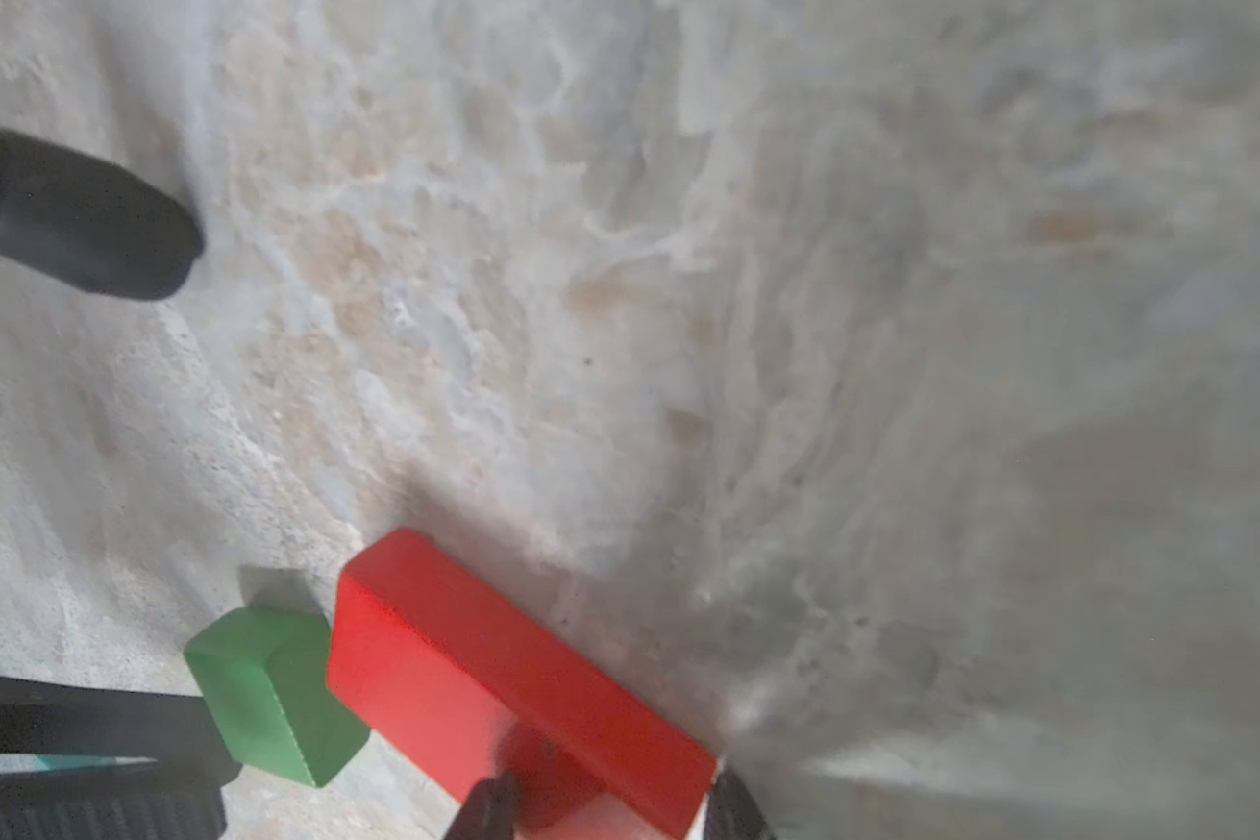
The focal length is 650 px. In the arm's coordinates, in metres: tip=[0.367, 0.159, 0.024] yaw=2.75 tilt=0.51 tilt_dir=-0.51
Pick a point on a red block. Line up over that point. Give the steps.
Red block: at (509, 683)
Going straight down, the gripper lands at: (612, 796)
Error right in the image ≈ -0.016 m
Error up in the image ≈ 0.014 m
Image right, in the arm's axes = (cos(yaw), sin(yaw)) = (cos(2.75), sin(2.75)) = (-0.924, 0.382)
Image up, in the arm's axes = (-sin(yaw), cos(yaw)) = (-0.382, -0.924)
Move = error right × image right + error up × image up = -0.016 × (-0.924, 0.382) + 0.014 × (-0.382, -0.924) = (0.009, -0.019) m
Goal = tip + move = (0.367, 0.159) + (0.009, -0.019) = (0.376, 0.140) m
Length of the move = √(0.009² + (-0.019)²) = 0.021 m
Lined up before moving (within 0.02 m)? 0.021 ≥ 0.02, so no
